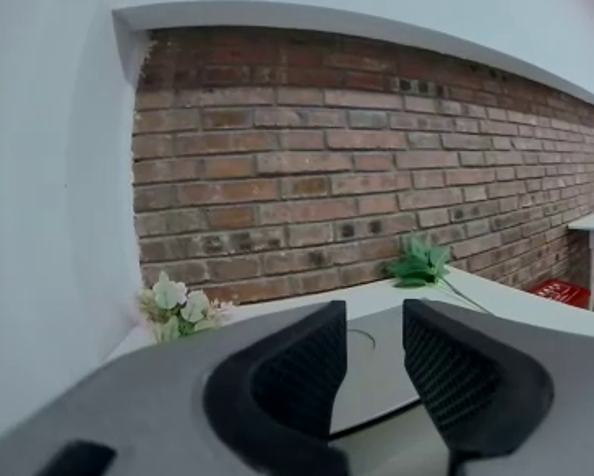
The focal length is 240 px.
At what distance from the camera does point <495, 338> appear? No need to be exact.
6cm
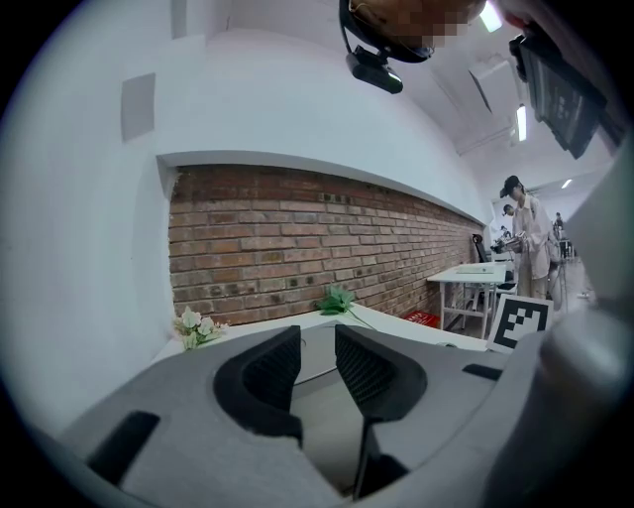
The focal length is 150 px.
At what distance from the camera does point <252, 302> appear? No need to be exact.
56cm
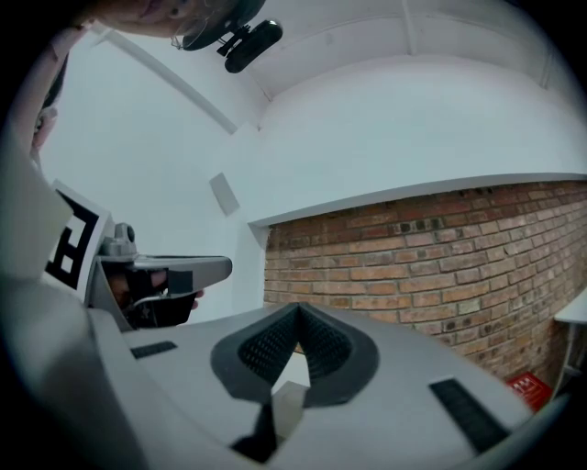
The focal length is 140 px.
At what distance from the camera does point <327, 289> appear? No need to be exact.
58cm
